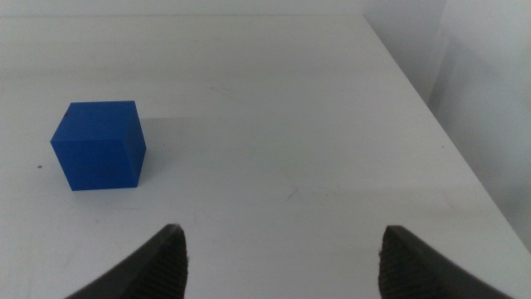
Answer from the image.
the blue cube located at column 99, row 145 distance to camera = 10.8 inches
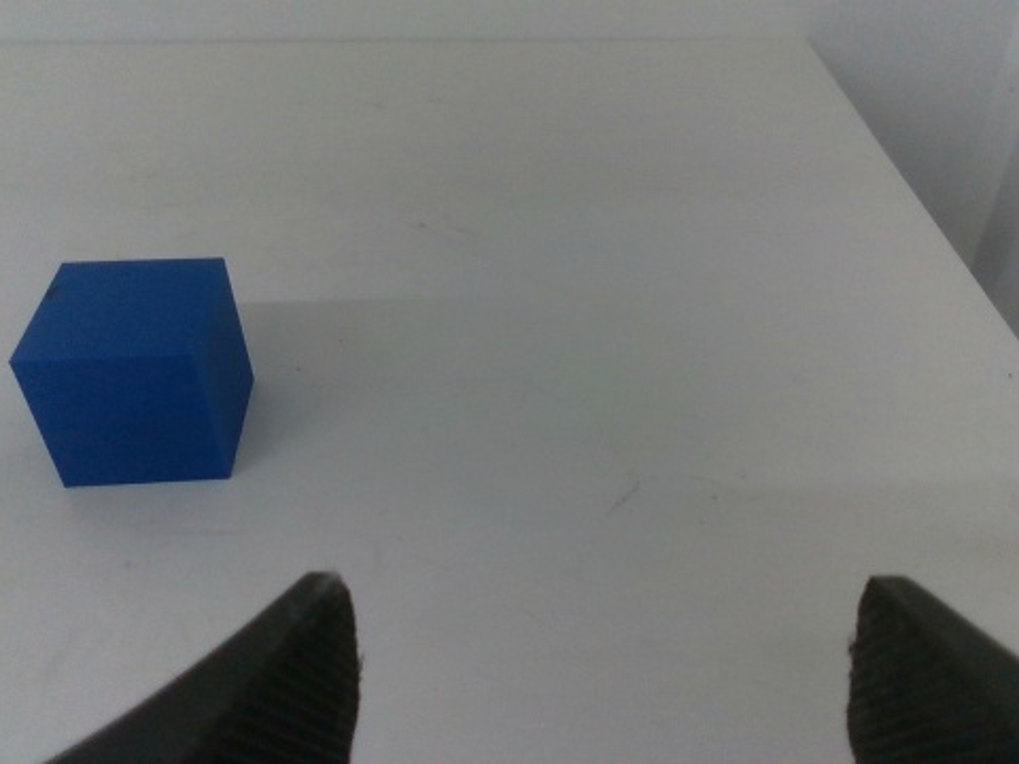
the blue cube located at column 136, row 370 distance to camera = 10.8 inches
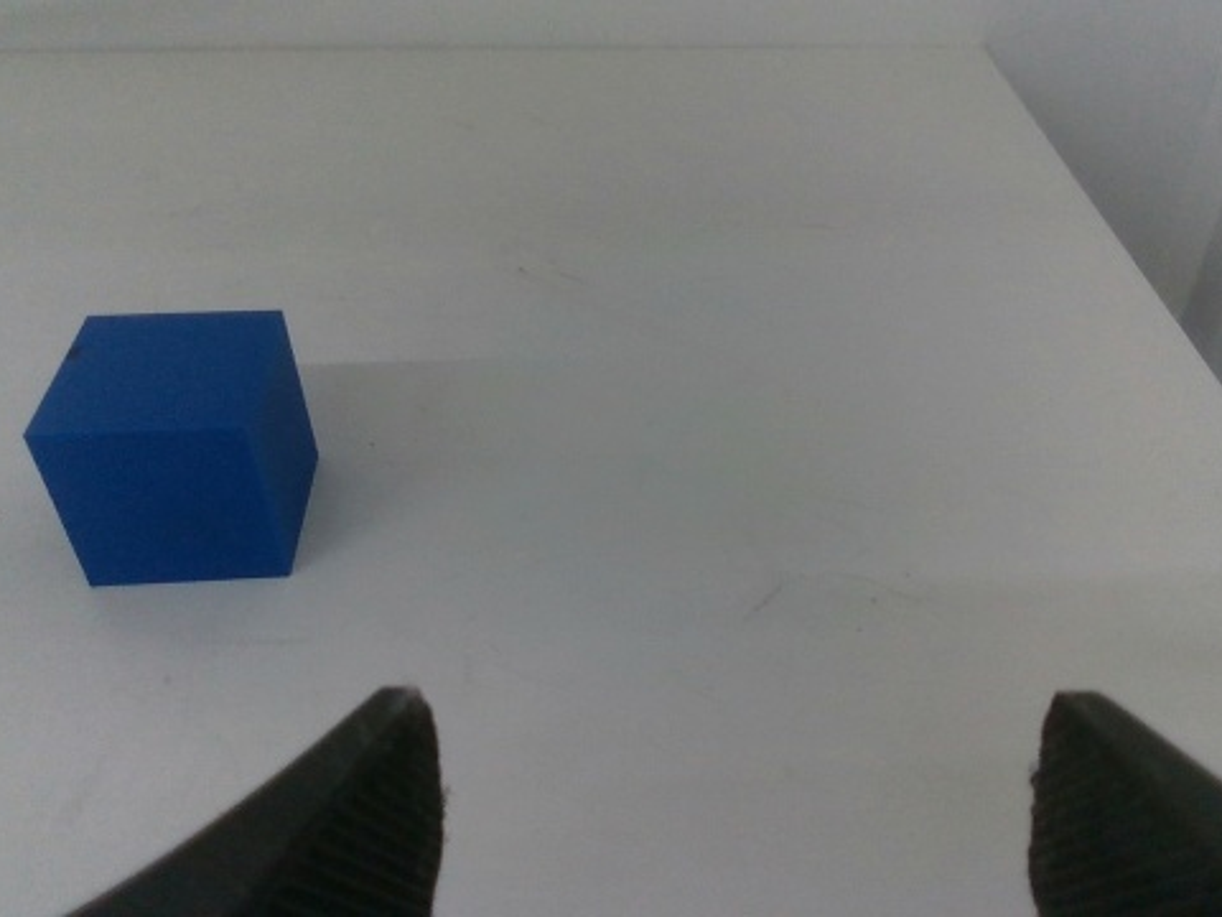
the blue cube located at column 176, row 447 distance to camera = 10.8 inches
